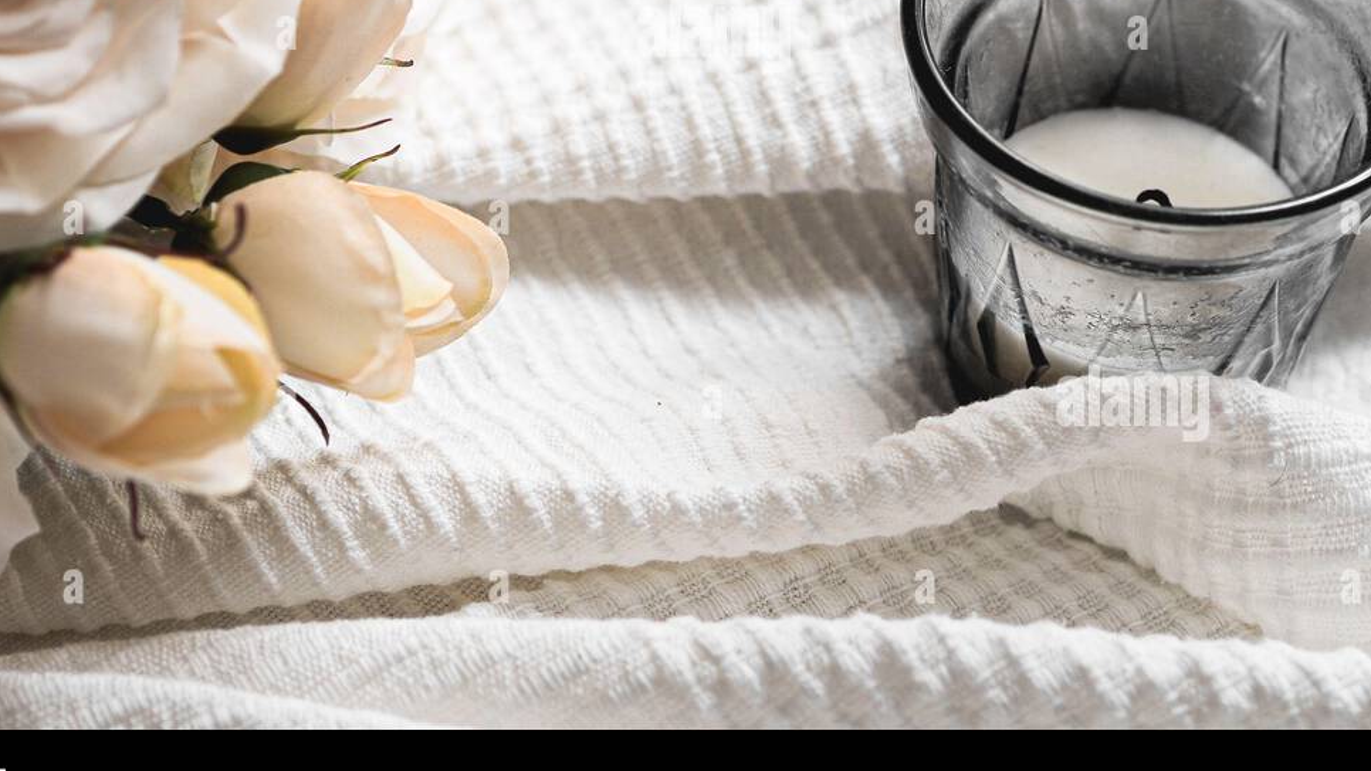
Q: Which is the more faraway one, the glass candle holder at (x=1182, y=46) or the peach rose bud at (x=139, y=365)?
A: glass candle holder
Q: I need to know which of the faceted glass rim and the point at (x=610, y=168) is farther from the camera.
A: point at (x=610, y=168)
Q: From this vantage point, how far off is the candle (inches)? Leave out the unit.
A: 15.7
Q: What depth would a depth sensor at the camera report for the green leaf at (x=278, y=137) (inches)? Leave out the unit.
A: 13.2
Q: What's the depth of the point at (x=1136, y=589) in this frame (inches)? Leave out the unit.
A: 15.0
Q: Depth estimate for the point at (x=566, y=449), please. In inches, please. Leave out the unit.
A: 15.1
